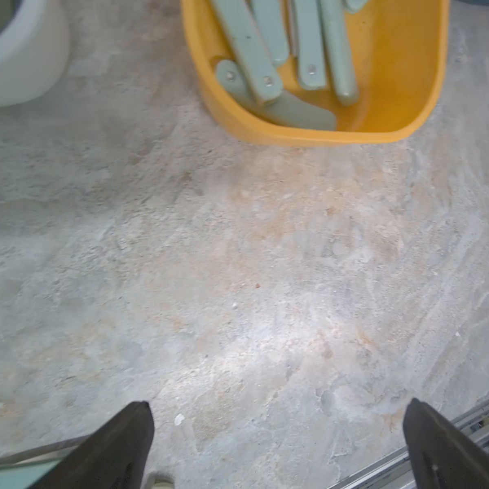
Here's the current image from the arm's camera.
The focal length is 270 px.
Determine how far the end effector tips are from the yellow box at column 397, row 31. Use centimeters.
The fingertips are 24.8 centimeters from the yellow box at column 397, row 31.
